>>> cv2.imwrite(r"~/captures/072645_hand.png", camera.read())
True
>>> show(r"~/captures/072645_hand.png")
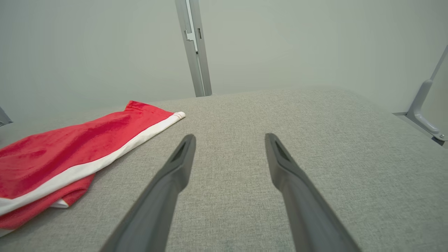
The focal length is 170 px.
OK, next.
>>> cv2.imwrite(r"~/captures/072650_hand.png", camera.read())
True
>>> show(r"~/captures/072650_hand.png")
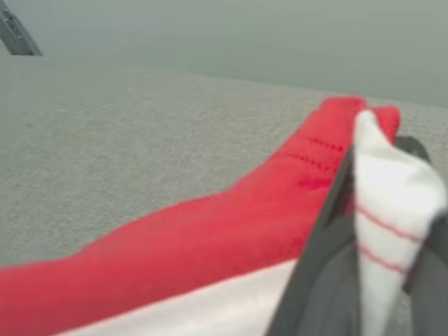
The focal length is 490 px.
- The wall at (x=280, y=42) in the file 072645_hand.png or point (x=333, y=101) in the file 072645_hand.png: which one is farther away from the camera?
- The wall at (x=280, y=42) in the file 072645_hand.png is the farther one.
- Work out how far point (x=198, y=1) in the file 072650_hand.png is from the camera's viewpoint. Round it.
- Around 0.77 m.
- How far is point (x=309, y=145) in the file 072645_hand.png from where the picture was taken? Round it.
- Close to 0.26 m.
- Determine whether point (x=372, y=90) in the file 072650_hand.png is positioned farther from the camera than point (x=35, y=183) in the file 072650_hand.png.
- Yes.
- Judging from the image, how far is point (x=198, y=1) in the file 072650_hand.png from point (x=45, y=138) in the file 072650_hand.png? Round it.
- My estimate is 0.41 m.
